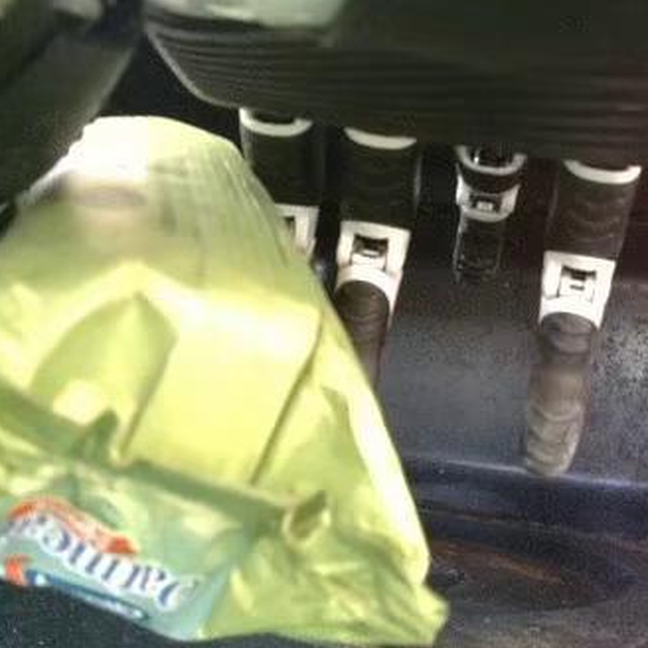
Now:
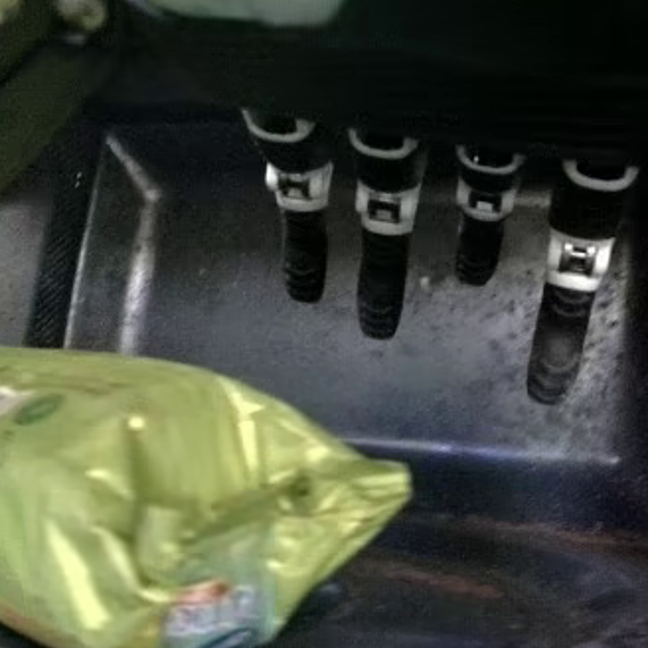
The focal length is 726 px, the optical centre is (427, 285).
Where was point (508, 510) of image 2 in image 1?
[584, 522]
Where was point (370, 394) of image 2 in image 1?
[485, 428]
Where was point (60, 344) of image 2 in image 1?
hidden
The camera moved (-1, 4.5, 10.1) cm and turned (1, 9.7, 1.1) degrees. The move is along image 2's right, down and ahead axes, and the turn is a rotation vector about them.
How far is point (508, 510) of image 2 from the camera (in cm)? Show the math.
Same point in image 1: (584, 522)
Lens distortion: too large to triangulate
Estimated depth ~ 29.8 cm
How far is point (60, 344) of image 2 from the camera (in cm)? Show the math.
Same point in image 1: hidden, so can't triangulate
Estimated depth ~ 33.2 cm
